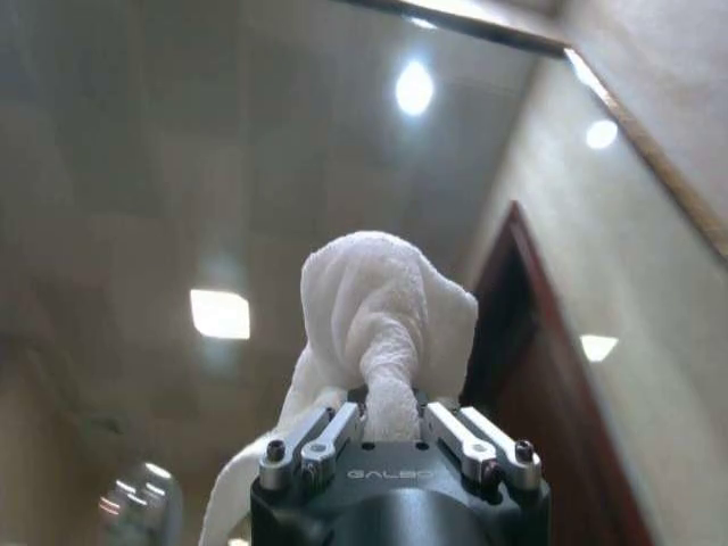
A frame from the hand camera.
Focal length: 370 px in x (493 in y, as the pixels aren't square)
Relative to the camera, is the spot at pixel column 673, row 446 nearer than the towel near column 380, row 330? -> no
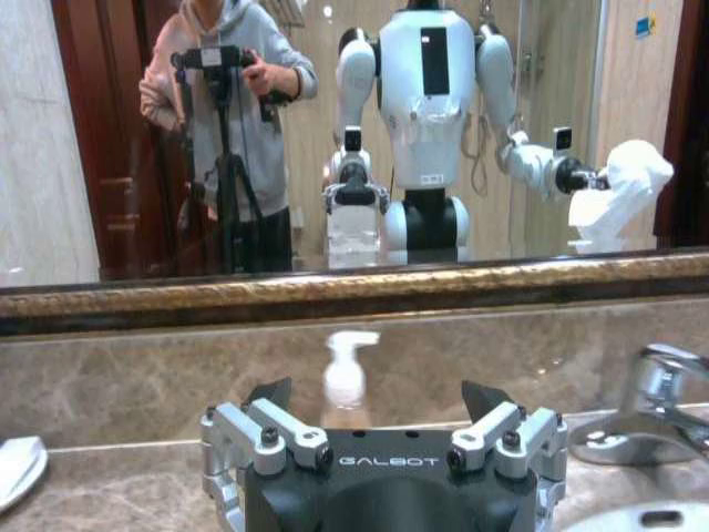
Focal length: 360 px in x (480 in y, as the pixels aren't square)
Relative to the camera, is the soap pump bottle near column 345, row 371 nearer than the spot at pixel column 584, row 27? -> yes
